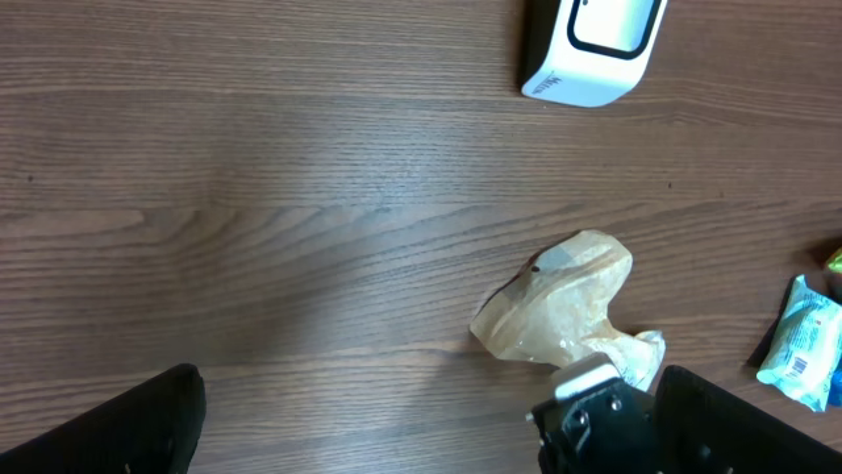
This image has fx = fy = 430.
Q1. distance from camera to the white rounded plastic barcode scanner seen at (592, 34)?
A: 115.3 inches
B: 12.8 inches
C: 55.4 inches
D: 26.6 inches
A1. B

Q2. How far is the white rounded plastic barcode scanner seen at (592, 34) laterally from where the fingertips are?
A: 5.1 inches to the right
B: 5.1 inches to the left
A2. A

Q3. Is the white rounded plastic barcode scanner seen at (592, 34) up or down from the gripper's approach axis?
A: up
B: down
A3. A

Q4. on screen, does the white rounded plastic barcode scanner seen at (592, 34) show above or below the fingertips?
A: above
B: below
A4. A

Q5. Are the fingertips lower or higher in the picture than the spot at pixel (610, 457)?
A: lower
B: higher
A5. B

